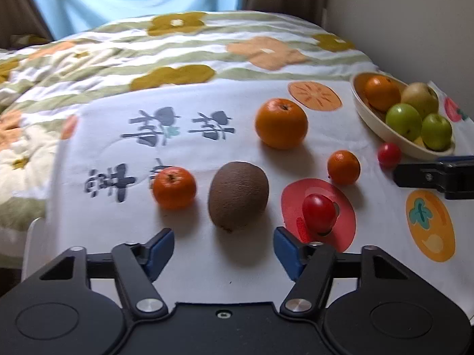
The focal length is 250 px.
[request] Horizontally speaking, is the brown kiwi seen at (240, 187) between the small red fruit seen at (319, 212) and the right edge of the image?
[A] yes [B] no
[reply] B
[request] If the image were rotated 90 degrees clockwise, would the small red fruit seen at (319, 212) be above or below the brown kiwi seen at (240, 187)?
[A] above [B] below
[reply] B
